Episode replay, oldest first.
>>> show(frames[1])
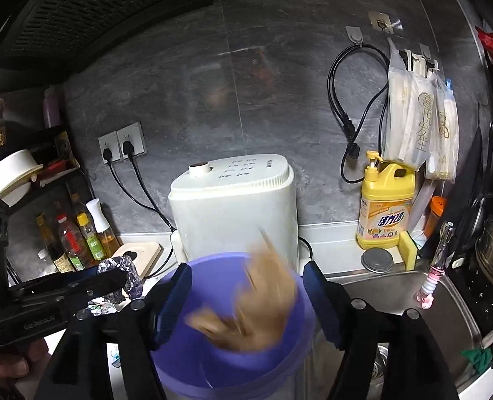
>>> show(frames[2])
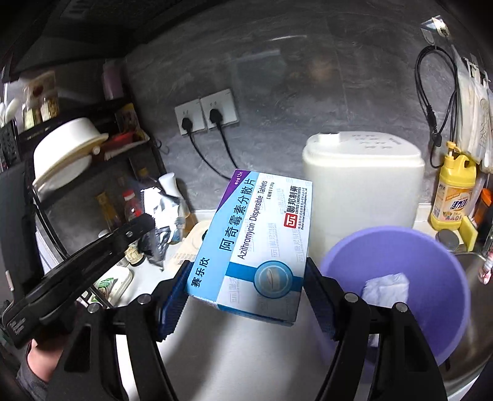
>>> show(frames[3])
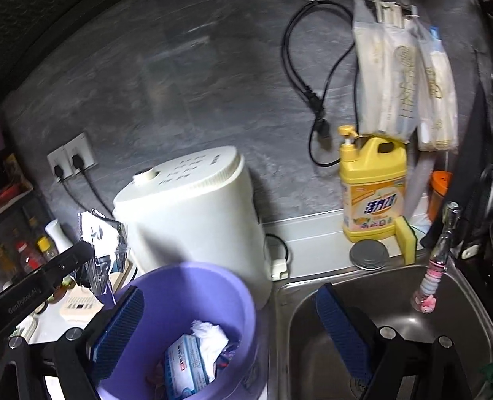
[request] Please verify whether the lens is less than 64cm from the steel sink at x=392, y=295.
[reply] Yes
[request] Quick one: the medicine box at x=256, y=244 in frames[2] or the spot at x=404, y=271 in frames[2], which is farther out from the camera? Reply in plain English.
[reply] Between the spot at x=404, y=271 in frames[2] and the medicine box at x=256, y=244 in frames[2], the object deeper in the scene is the spot at x=404, y=271 in frames[2].
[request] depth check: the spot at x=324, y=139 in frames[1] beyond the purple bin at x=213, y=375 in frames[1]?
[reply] Yes
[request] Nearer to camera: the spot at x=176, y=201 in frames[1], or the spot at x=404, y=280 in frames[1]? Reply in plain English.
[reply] Checking the spot at x=176, y=201 in frames[1] against the spot at x=404, y=280 in frames[1], the one with less depth is the spot at x=176, y=201 in frames[1].
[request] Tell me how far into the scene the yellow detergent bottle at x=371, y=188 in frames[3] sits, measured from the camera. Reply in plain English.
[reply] The range from the camera to the yellow detergent bottle at x=371, y=188 in frames[3] is 40cm.
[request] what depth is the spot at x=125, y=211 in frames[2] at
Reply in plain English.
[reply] Judging by eye, the spot at x=125, y=211 in frames[2] is 48cm from the camera.
